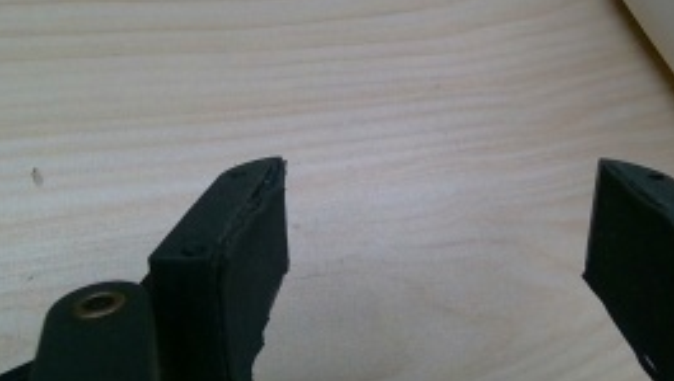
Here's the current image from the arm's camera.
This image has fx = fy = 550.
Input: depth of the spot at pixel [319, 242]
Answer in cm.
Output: Roughly 15.4 centimetres from the viewpoint.
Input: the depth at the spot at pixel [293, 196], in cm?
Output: 16.0 centimetres or so.
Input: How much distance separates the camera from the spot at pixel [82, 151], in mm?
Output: Approximately 161 millimetres.
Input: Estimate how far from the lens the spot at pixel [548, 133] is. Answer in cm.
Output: I'd estimate 18.1 centimetres.
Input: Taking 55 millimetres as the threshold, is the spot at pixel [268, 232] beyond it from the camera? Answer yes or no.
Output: Yes.
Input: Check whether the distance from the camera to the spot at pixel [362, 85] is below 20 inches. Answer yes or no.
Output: Yes.
